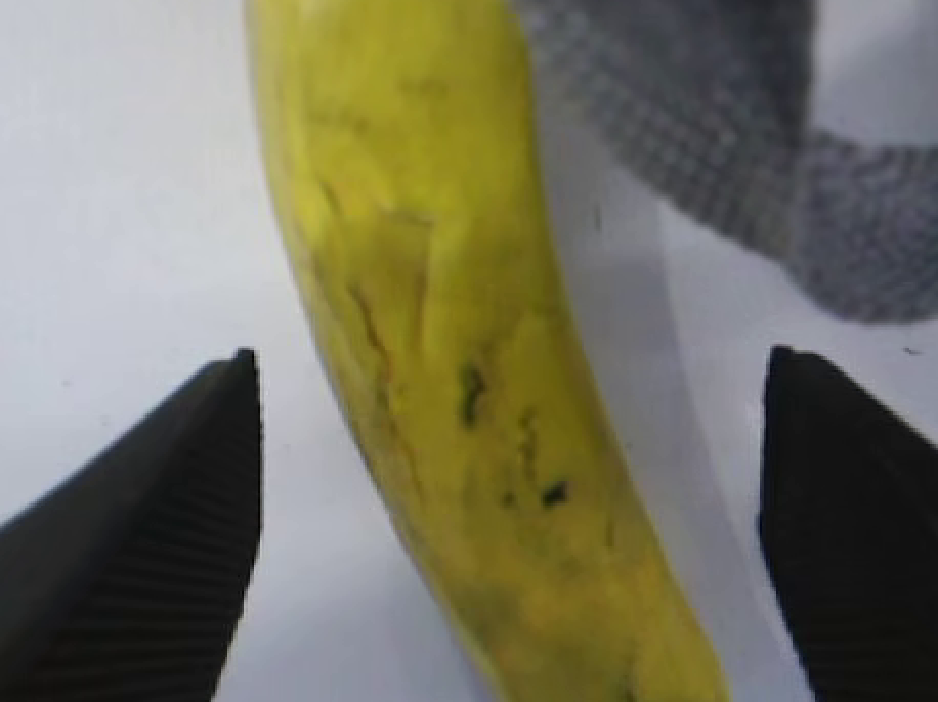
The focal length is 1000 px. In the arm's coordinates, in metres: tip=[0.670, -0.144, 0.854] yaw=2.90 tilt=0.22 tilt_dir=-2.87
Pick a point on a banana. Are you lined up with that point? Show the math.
Banana: pixel (396, 105)
Spot straight below the gripper: (500, 396)
Error right in the image ≈ -0.012 m
Error up in the image ≈ 0.038 m
Image right, in the arm's axes = (cos(yaw), sin(yaw)) = (cos(2.90), sin(2.90)) = (-0.971, 0.239)
Image up, in the arm's axes = (-sin(yaw), cos(yaw)) = (-0.239, -0.971)
Move = error right × image right + error up × image up = -0.012 × (-0.971, 0.239) + 0.038 × (-0.239, -0.971) = (0.003, -0.040) m
Target = tip + move = (0.670, -0.144) + (0.003, -0.040) = (0.673, -0.184) m
Distance to move = √(0.003² + (-0.040)²) = 0.040 m
Lined up (within 0.02 m)? 0.040 ≥ 0.02, so no
